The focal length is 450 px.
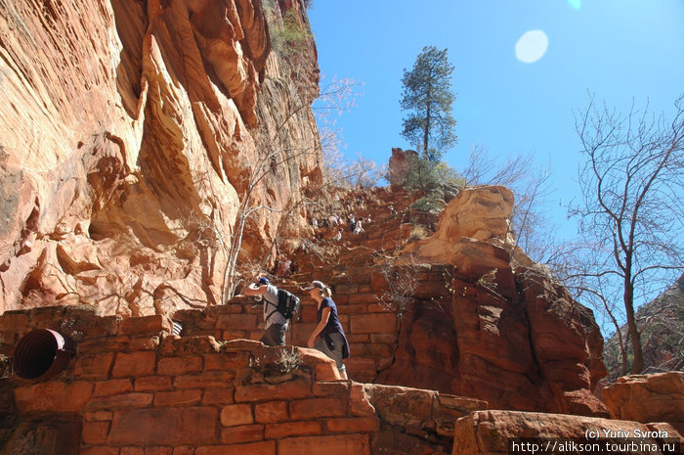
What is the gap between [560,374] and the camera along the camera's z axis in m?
6.06

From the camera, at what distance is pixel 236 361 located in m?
4.74

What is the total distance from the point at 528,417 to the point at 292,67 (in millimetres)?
18301

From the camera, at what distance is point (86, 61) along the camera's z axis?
7293mm

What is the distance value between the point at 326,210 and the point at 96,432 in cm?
1490

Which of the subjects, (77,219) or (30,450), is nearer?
(30,450)

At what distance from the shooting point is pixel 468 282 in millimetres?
7273

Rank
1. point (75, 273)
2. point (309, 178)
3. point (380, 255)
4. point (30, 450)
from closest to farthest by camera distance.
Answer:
point (30, 450), point (75, 273), point (380, 255), point (309, 178)

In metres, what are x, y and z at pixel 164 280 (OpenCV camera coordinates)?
(-3.62, 1.08, 9.16)

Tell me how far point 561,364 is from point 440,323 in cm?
173

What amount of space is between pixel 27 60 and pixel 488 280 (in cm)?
735

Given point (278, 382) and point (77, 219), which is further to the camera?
point (77, 219)

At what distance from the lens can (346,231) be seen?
18469 mm

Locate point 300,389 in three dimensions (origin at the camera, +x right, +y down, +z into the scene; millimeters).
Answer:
(-417, 1628, 4508)

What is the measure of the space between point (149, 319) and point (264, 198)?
9.07 m

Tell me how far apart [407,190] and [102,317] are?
63.4 feet

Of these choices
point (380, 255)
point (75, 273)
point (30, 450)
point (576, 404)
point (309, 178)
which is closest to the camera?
point (30, 450)

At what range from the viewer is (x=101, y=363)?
4.95 metres

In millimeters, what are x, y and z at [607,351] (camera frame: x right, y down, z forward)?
(4758, 2226, 8055)

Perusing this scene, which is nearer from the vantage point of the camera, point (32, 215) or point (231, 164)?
point (32, 215)

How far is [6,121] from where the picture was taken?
209 inches

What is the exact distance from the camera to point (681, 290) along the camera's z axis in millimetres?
7340

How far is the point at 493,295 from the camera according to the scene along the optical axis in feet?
23.3
